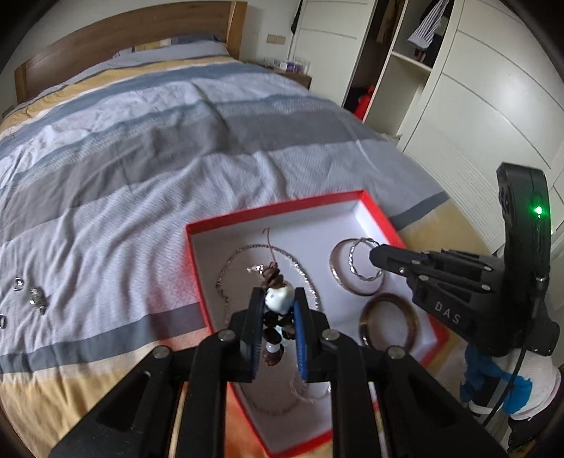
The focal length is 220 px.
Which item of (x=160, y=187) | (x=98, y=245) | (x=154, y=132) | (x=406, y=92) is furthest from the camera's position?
(x=406, y=92)

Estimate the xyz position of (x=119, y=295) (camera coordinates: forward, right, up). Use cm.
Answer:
(15.5, -14.9, -5.4)

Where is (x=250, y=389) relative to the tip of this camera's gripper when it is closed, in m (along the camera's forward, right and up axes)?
(0.013, -0.024, -0.088)

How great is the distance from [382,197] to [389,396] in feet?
0.98

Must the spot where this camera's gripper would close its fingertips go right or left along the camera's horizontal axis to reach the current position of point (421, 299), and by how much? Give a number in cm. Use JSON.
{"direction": "right", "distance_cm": 8.7}

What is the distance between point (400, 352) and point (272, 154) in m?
0.31

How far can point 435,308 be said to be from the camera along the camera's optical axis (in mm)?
97

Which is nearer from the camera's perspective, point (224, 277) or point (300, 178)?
point (224, 277)

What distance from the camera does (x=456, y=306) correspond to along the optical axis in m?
0.09

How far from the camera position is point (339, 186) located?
291mm

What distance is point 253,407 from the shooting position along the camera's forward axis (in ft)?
0.44

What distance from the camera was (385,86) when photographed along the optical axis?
0.99 meters

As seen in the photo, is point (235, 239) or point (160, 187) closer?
point (235, 239)

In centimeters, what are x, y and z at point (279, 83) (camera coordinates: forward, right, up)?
(60.0, 0.0, 52.1)

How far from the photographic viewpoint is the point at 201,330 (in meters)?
0.16

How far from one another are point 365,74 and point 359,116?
0.32 metres

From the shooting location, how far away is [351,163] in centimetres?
33.8

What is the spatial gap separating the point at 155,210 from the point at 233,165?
0.388ft

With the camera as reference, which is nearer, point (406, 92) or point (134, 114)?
point (134, 114)

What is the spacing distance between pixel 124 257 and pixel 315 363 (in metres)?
0.20

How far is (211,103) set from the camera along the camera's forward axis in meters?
0.42

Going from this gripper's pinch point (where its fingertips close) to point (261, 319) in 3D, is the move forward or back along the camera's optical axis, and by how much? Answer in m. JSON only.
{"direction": "back", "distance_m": 0.036}

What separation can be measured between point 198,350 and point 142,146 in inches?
13.68

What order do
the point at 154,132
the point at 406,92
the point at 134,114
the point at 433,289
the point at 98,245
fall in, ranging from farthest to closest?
1. the point at 406,92
2. the point at 134,114
3. the point at 154,132
4. the point at 98,245
5. the point at 433,289

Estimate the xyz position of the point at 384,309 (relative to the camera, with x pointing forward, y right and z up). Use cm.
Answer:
(20.4, 11.2, -7.7)

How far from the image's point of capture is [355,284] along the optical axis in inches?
8.48

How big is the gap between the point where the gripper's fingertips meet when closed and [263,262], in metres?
0.08
